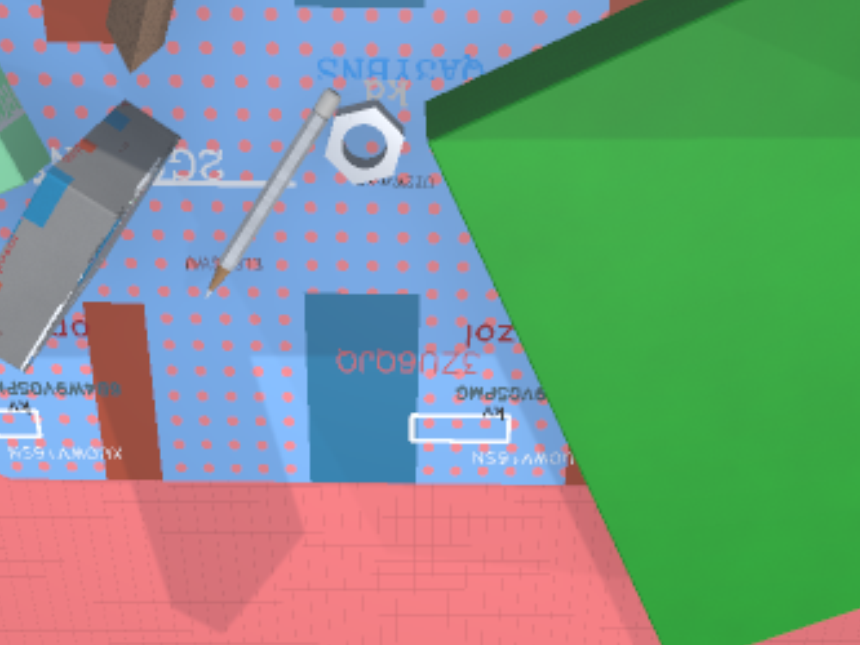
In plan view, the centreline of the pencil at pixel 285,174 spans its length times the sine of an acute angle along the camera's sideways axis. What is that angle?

~36 degrees

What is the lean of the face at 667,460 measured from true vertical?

~90 degrees

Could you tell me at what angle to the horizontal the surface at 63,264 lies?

~0 degrees

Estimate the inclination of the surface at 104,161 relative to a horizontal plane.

~90 degrees

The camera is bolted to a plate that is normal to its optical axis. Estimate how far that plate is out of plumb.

~65 degrees

